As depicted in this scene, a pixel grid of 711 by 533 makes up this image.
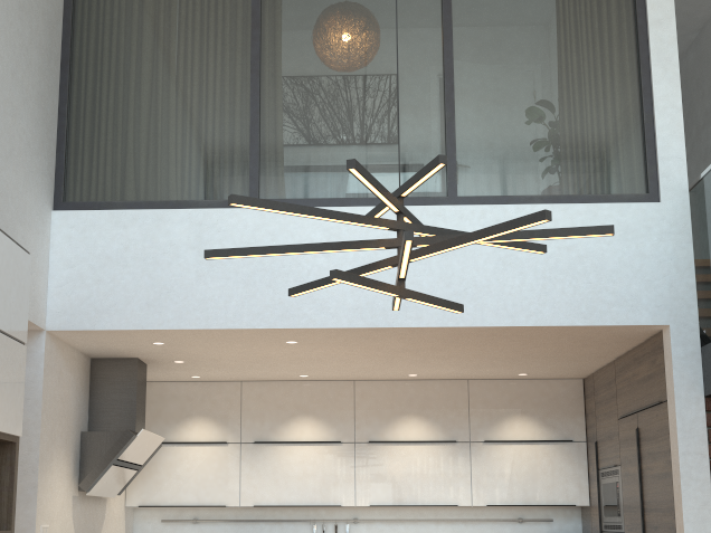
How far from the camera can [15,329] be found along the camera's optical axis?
3984 mm

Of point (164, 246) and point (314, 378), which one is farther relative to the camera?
point (314, 378)

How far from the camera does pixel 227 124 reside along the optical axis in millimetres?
5832

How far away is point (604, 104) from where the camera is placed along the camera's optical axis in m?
5.86

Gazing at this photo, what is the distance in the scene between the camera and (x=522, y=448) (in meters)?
7.36

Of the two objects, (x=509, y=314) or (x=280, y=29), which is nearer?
(x=509, y=314)

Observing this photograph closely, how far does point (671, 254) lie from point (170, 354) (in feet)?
10.1

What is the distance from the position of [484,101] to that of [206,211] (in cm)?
174

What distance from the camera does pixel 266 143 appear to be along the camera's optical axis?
5.80 meters

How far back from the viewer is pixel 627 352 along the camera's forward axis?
6307 mm

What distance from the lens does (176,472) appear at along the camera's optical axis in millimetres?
7317

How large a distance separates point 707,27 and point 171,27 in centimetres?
509

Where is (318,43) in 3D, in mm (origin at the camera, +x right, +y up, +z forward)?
(-224, 1319, 5961)

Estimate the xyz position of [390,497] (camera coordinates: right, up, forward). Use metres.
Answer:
(0.26, -1.72, 7.27)

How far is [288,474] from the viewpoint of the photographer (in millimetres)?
7316

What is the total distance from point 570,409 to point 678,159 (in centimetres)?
241

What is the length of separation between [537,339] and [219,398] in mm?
2695

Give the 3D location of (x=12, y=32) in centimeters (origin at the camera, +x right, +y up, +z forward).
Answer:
(-175, 119, 508)

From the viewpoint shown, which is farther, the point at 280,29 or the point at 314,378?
the point at 314,378

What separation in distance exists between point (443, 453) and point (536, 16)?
3.20m

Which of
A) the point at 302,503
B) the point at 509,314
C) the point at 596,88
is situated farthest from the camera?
the point at 302,503

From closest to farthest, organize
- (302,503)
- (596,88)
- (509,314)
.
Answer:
(509,314), (596,88), (302,503)

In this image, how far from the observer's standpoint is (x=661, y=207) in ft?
18.5
